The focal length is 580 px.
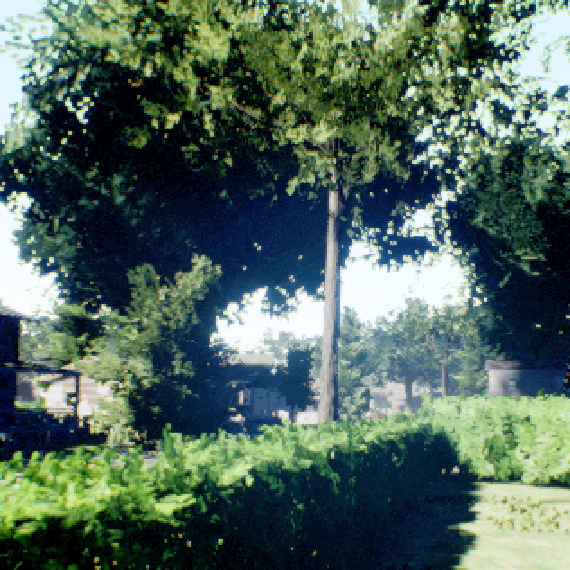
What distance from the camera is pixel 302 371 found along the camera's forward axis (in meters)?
48.8

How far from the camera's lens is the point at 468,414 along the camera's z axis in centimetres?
2040

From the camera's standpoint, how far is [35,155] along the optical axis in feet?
113

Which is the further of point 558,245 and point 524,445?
point 558,245

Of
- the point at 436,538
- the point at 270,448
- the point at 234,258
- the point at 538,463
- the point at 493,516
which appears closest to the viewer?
the point at 270,448

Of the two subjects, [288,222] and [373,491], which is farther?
[288,222]

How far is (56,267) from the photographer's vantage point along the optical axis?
40.3 meters

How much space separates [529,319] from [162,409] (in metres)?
47.3

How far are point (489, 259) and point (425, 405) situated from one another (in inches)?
1053

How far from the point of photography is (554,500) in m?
15.0

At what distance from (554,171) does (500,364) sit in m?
25.6

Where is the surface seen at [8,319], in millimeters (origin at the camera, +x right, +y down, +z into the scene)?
(-18162, 2575, 40071)

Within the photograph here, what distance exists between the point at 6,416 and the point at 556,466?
34.9 meters

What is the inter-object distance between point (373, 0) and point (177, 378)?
1395cm

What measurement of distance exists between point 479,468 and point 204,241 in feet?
75.8

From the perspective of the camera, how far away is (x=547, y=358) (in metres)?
63.0

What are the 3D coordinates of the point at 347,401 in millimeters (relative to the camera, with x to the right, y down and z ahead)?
(8797, 16313, 77000)

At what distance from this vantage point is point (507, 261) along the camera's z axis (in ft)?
141

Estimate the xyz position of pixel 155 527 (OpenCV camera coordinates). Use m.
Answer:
(-0.81, 1.55, 3.57)

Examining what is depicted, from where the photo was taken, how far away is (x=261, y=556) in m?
4.94

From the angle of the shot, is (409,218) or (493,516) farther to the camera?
(409,218)

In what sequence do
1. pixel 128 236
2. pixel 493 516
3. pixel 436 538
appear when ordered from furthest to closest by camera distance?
pixel 128 236, pixel 493 516, pixel 436 538

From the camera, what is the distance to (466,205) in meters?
50.0
